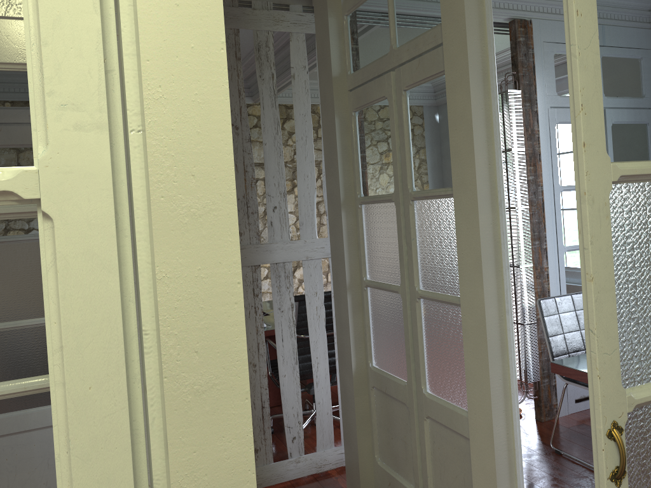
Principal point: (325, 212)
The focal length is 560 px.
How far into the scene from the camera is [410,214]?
2482 mm

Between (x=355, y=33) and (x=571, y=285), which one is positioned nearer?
(x=355, y=33)

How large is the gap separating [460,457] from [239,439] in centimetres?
188

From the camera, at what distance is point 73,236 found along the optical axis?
25.3 inches

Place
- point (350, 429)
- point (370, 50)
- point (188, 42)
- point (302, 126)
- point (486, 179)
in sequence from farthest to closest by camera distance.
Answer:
point (302, 126) > point (350, 429) > point (370, 50) > point (486, 179) > point (188, 42)

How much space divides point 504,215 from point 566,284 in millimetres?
2372

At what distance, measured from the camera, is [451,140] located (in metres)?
2.04

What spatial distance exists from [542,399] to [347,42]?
9.00 feet

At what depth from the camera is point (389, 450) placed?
9.31ft

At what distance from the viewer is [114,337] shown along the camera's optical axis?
2.16 feet

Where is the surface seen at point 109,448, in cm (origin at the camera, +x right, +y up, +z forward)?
(-25, -27, 65)

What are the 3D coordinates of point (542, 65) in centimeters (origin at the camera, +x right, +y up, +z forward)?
(152, 104, 395)

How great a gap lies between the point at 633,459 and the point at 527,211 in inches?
115

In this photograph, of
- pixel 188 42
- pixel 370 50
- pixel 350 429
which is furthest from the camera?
pixel 350 429

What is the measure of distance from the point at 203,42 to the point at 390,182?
6.66 ft

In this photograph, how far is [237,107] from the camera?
3.17 meters

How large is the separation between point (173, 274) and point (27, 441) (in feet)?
8.65

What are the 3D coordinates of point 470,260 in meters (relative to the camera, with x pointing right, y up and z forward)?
(0.51, -0.17, 1.98)

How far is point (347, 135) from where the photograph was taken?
2.96 meters

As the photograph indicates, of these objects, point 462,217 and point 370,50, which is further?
point 370,50

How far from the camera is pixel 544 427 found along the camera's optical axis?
3786 mm

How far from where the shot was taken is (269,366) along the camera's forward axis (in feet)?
13.0

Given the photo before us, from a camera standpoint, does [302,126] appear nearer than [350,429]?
No
